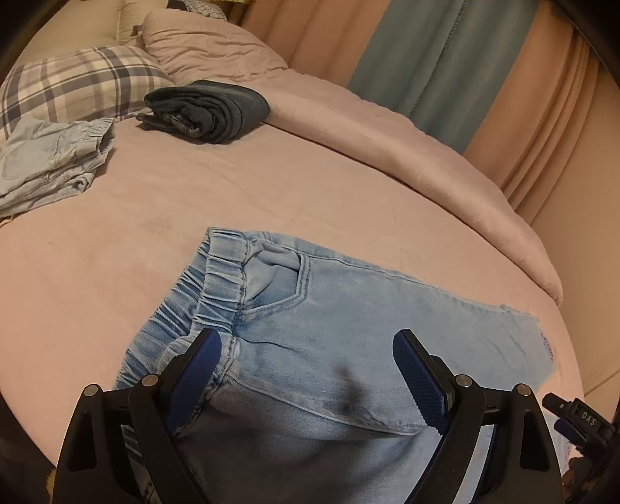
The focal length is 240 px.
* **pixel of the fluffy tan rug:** not in this picture
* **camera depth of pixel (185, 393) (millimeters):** 69
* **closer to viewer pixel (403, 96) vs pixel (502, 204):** pixel (502, 204)
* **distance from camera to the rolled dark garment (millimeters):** 319
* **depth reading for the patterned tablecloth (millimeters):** not in view
